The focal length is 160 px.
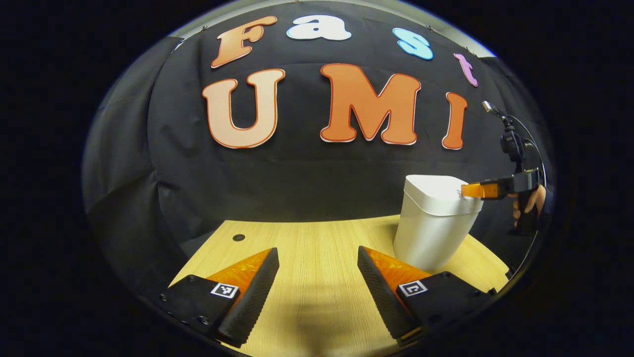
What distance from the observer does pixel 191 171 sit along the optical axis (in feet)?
1.620

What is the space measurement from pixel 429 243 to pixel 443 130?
52.6 centimetres

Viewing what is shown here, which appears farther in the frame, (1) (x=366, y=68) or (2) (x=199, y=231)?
(2) (x=199, y=231)

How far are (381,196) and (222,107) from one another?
27.66 inches

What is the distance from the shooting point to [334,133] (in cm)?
48.0

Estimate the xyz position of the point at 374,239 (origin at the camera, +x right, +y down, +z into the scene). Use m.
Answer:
(0.218, 0.243, 0.536)

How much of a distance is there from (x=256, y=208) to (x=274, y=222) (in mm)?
103

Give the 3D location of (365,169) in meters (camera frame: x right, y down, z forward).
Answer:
(0.172, -0.051, 0.546)

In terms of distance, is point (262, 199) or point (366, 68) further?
point (262, 199)

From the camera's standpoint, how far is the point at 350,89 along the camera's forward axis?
41.6cm

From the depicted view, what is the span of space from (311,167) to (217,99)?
437 millimetres

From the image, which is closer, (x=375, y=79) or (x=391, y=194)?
(x=375, y=79)

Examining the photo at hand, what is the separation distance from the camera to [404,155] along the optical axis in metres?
0.528

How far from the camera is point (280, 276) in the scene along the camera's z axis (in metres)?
0.383

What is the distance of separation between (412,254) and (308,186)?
42.6 centimetres

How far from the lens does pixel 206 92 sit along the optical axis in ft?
1.213

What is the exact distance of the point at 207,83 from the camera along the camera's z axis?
1.160 ft

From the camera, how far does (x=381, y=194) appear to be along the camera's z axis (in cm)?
59.3

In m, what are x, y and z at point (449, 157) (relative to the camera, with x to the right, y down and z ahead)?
(0.596, -0.128, 0.525)

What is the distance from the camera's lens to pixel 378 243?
51.2cm

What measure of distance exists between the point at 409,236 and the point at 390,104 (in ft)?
1.570
